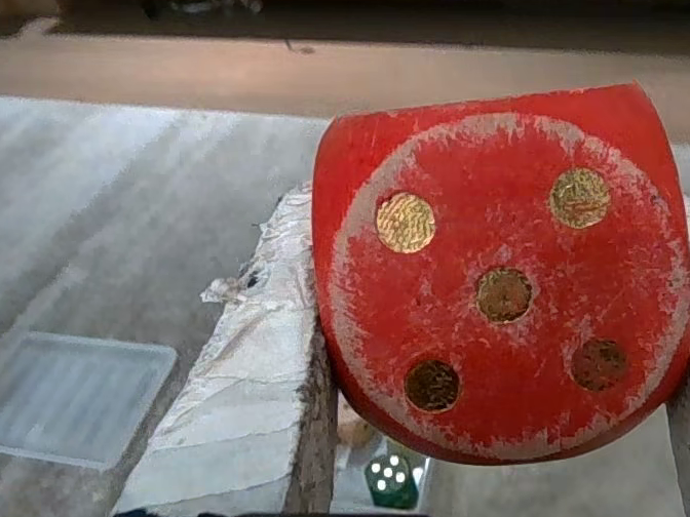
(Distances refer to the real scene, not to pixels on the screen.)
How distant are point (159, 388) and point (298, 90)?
0.761 metres

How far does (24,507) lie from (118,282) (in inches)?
14.51

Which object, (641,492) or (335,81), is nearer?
(641,492)

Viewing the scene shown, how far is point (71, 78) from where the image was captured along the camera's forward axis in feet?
5.595

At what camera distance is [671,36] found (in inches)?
52.22

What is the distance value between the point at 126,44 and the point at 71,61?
14.0 cm

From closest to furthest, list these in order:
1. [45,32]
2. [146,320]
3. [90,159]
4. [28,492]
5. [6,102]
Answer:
[28,492], [146,320], [90,159], [6,102], [45,32]

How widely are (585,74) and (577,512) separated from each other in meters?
0.910

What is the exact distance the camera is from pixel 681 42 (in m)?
1.307

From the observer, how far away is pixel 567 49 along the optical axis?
136.5 centimetres

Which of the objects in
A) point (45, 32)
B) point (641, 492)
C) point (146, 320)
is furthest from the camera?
point (45, 32)

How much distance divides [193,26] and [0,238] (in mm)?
804

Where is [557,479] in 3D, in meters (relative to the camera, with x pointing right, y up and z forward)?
(0.241, -0.251, 0.730)

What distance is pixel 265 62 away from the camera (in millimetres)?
1580

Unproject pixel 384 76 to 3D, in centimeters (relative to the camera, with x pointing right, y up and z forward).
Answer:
(8.9, 39.7, 143.4)

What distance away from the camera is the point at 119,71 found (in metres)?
1.687

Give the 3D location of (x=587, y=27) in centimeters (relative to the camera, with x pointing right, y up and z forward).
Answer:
(54.6, 52.2, 141.6)

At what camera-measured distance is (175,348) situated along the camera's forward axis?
1.000 meters

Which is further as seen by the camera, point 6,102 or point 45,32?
point 45,32

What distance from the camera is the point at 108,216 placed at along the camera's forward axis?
126.1cm

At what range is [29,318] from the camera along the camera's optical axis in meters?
1.111

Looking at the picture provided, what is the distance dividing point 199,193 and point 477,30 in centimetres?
74.0
